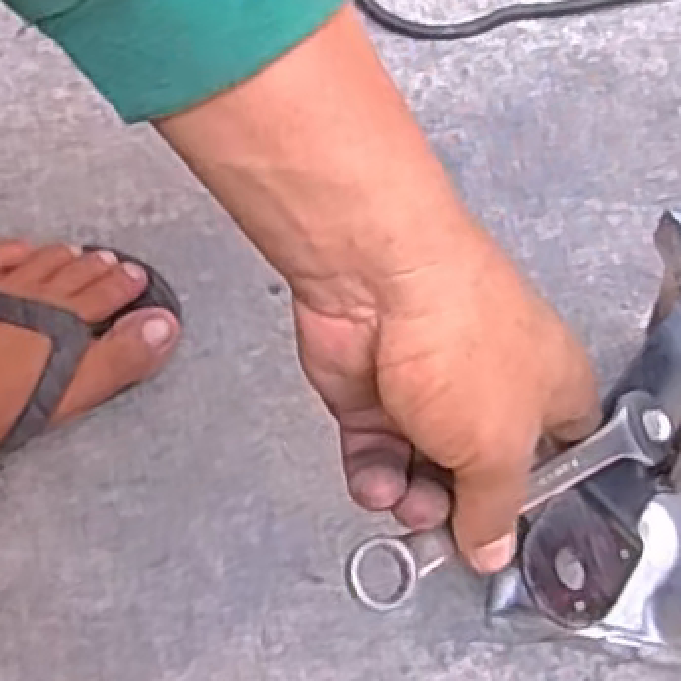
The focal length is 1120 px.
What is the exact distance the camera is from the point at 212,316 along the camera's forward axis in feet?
1.981

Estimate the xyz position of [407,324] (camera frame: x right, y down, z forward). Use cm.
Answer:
(1.9, -0.5, 31.0)

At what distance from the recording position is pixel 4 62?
2.133 feet

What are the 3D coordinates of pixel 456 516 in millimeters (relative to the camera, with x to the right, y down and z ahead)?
(36, 53, 354)

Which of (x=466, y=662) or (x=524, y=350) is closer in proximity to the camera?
(x=524, y=350)

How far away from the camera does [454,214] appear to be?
30.7cm

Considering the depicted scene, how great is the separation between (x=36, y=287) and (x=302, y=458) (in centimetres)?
16.3

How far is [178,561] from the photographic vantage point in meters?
0.570

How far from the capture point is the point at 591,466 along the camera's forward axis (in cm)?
41.9

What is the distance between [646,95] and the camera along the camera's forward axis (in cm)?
63.9

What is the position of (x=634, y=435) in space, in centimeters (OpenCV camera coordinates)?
(11.4, 3.6, 43.9)

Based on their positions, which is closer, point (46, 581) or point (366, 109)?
point (366, 109)

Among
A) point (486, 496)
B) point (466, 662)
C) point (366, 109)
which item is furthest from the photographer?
point (466, 662)

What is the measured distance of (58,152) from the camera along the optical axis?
63.3cm

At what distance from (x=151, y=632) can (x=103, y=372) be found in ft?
0.418

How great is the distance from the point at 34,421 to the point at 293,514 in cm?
13.5

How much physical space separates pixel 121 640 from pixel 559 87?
383 millimetres

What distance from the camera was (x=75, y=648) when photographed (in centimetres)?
56.0

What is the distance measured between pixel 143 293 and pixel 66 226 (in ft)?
0.234

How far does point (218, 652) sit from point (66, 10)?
14.26 inches

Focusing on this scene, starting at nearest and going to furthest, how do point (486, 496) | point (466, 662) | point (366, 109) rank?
point (366, 109) → point (486, 496) → point (466, 662)

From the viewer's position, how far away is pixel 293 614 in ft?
1.838
